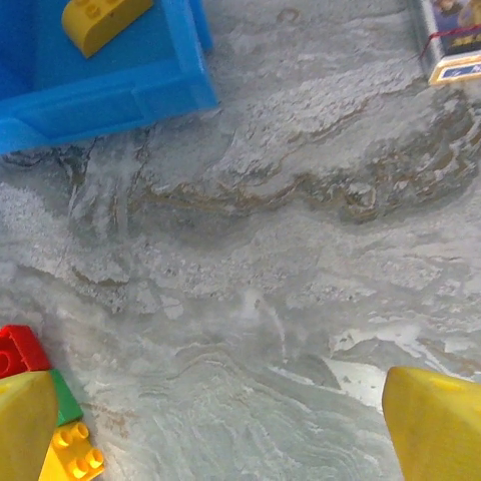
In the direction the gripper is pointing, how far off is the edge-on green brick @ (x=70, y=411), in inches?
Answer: approximately 3.5 inches
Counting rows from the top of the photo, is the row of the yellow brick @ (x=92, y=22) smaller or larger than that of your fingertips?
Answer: smaller
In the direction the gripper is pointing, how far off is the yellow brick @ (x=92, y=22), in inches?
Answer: approximately 9.3 inches
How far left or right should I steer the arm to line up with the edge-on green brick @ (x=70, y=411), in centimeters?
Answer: left by 8.3 centimeters
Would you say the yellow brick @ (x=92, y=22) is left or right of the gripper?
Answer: left
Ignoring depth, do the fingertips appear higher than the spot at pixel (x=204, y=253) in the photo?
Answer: no
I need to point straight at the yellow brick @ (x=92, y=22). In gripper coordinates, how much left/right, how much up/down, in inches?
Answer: left by 3.3 inches, up by 3.7 inches
